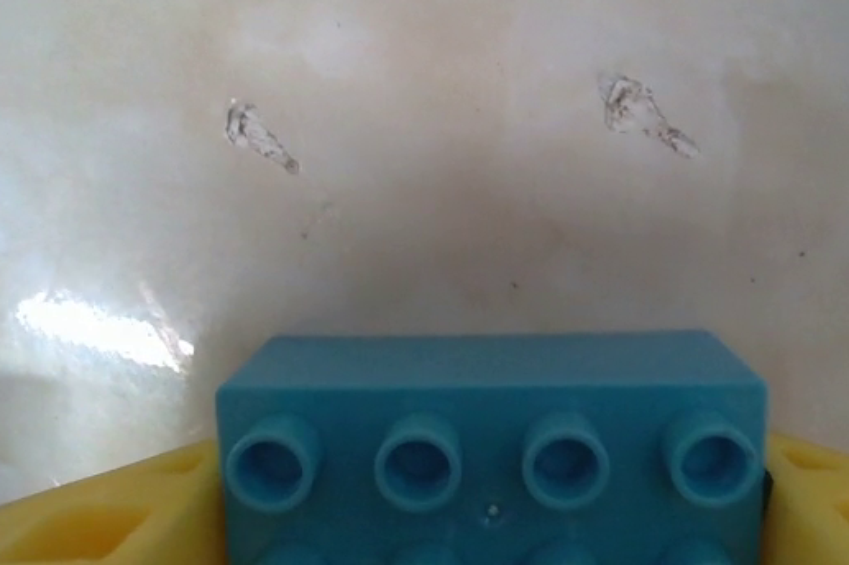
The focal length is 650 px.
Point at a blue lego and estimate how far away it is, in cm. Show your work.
Position in the image: (573, 468)
Edge pixels: (222, 469), (762, 469)
Size in pixels = 762 − 222 = 540 px
True size ≈ 6.0 cm
Distance = focal length × true size ÷ size in pixels = 650 × 6.0 ÷ 540 = 7.2 cm
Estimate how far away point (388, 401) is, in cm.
7.1
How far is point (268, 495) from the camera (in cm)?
7.2
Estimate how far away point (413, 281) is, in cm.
9.1
